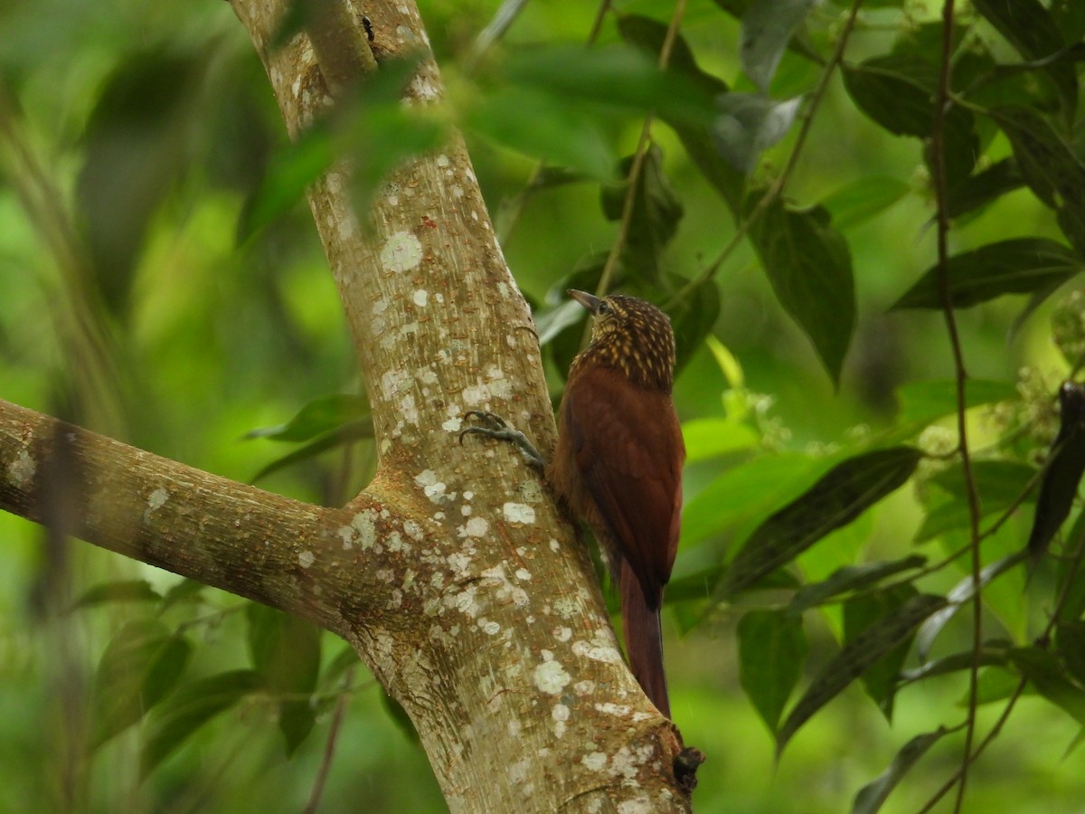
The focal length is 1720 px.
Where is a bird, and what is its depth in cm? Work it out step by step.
Pixel: (623, 466)
Edge pixels: (603, 297), (665, 716)
Apparent size = sqrt((665 - 603)^2 + (716 - 297)^2) = 424 px
Physical size: about 20.5 cm
Distance from the camera = focal length * physical size / apparent size = 1720 * 20.5 / 424 = 83.2 cm
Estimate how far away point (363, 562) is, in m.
0.622
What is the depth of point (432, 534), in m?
0.634
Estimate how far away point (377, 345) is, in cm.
67.5
